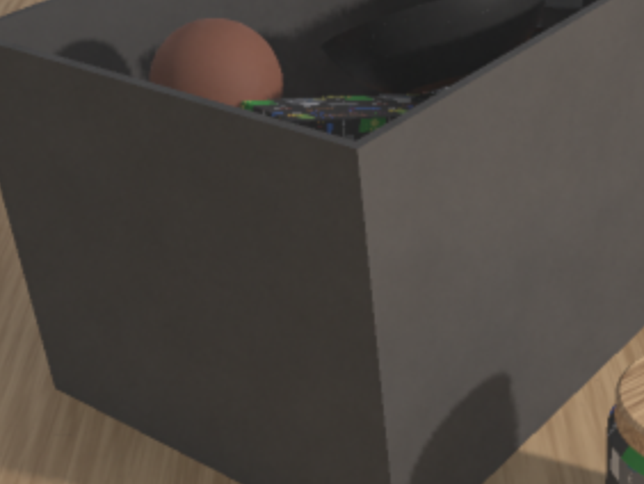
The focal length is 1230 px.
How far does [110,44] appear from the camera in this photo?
70.2 cm

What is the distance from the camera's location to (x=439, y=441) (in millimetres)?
582

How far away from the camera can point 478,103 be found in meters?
0.531

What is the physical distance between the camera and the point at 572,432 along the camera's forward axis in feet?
2.145

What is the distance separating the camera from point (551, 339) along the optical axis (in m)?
0.642

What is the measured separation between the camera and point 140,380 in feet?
2.201

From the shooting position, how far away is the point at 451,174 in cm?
52.9

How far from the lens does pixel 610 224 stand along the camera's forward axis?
660 mm
